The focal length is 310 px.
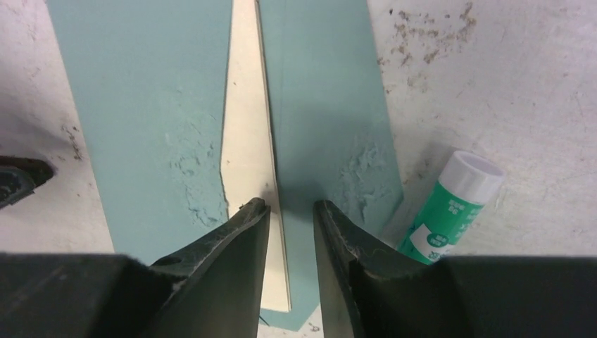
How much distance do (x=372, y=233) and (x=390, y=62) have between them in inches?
3.15

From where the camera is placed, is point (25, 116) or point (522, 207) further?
point (25, 116)

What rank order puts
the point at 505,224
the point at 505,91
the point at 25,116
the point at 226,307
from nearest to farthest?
the point at 226,307 < the point at 505,91 < the point at 505,224 < the point at 25,116

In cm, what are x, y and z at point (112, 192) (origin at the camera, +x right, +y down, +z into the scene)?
(-11.0, 1.4, 18.2)

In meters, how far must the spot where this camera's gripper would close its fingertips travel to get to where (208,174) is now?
0.045

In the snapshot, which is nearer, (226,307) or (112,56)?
(226,307)

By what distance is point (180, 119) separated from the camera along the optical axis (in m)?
0.148

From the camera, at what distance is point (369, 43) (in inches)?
4.52

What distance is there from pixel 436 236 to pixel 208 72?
0.388ft

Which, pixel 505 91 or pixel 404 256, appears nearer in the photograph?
pixel 404 256

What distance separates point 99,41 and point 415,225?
16.5 cm

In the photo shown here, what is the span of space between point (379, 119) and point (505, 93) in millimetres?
46

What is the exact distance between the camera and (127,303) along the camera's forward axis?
1.35 inches

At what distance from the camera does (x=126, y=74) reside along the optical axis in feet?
0.474

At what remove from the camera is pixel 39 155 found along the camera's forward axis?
185 millimetres

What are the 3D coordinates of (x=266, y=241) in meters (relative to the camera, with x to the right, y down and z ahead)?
(-0.014, 0.035, 0.147)

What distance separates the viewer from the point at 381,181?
0.451ft

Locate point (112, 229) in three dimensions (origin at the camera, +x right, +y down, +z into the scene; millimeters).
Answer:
(-120, 40, 198)

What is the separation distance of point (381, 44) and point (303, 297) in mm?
143

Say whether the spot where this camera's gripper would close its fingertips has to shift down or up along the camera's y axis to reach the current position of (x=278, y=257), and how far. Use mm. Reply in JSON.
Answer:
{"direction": "down", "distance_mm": 31}

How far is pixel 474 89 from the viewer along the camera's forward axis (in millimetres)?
114

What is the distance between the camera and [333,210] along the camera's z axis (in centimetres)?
12.2

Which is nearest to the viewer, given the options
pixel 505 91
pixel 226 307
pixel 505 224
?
pixel 226 307

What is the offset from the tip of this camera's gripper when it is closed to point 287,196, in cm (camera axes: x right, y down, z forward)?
(-0.1, -0.5, 0.2)

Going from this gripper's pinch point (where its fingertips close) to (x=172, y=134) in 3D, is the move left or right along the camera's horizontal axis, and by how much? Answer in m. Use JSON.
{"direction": "left", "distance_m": 0.059}

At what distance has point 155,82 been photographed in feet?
0.467

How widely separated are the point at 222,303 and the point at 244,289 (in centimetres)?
2.5
